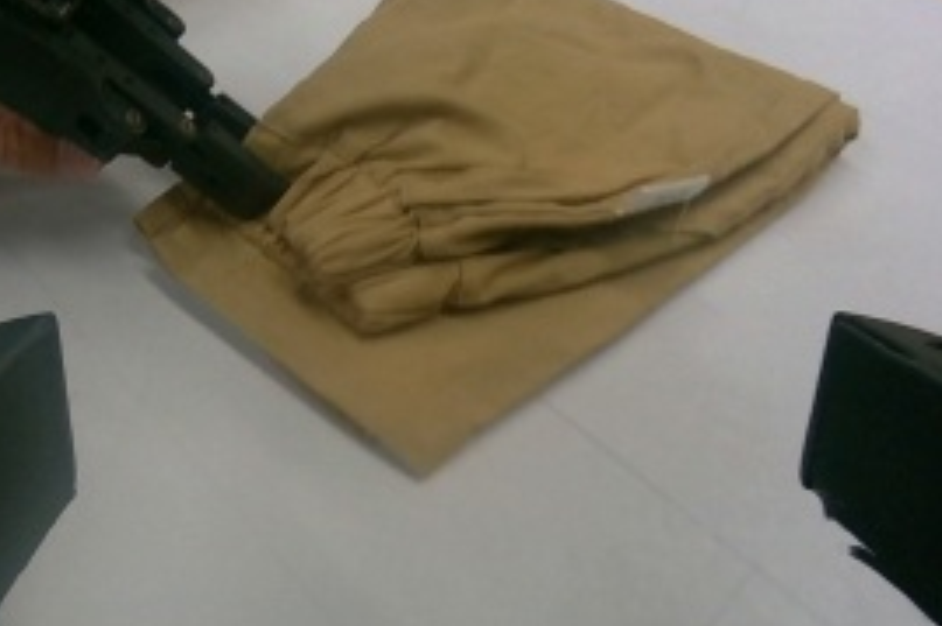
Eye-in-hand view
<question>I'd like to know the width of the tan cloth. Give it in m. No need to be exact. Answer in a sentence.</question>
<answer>Measured across, the tan cloth comes to 0.15 metres.</answer>
